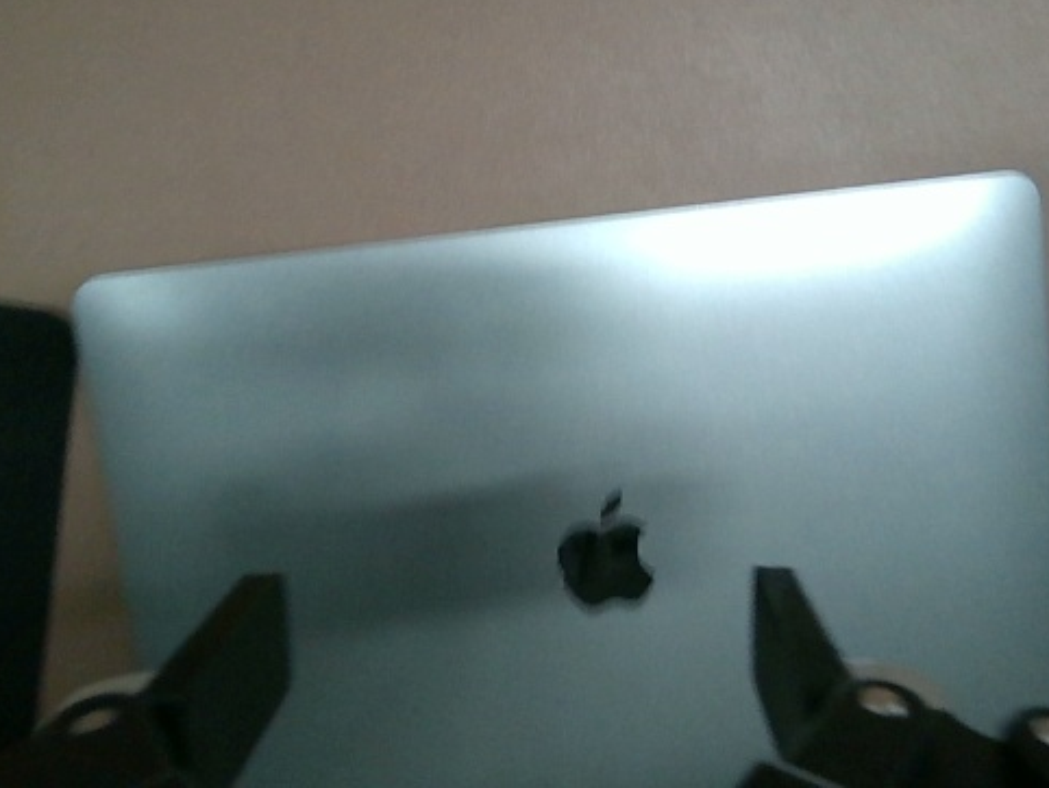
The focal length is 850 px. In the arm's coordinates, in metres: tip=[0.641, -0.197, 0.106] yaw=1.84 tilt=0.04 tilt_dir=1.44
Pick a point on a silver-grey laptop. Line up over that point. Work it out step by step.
Silver-grey laptop: pixel (418, 427)
Spot straight below the gripper: (534, 437)
Gap right in the image ≈ -0.036 m
Gap up in the image ≈ 0.005 m
Image right, in the arm's axes = (cos(yaw), sin(yaw)) = (cos(1.84), sin(1.84)) = (-0.266, 0.964)
Image up, in the arm's axes = (-sin(yaw), cos(yaw)) = (-0.964, -0.266)
Move = gap right × image right + gap up × image up = -0.036 × (-0.266, 0.964) + 0.005 × (-0.964, -0.266) = (0.005, -0.036) m
Target = tip + move = (0.641, -0.197) + (0.005, -0.036) = (0.646, -0.233) m
Length of the move = √(0.005² + (-0.036)²) = 0.036 m
Lined up to begin with (within 0.02 m)? 0.036 ≥ 0.02, so no
